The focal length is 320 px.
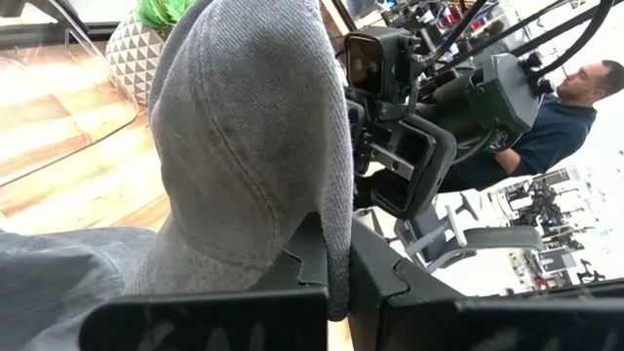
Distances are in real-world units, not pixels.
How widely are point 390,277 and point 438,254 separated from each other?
2.35 m

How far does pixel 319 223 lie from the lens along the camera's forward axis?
0.10 m

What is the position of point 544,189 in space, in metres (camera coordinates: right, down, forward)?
(3.086, 0.150, 4.188)

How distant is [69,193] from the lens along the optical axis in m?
0.38

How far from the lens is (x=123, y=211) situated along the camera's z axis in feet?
1.38

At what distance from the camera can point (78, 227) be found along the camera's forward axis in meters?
0.37

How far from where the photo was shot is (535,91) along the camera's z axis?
280mm

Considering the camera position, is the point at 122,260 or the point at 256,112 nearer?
the point at 256,112

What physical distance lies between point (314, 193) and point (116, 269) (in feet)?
1.05

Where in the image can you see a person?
(561, 117)

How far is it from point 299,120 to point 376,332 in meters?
0.07

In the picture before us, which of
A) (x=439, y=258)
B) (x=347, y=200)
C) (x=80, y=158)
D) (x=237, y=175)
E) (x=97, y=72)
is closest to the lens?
(x=347, y=200)

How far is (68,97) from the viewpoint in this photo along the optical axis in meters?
0.42

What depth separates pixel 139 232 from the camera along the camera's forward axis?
0.40 metres

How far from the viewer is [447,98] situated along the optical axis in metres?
0.28

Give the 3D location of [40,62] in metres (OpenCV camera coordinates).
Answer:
(-0.358, -0.151, 0.409)

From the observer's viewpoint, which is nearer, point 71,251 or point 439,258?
point 71,251

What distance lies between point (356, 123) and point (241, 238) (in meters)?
0.13
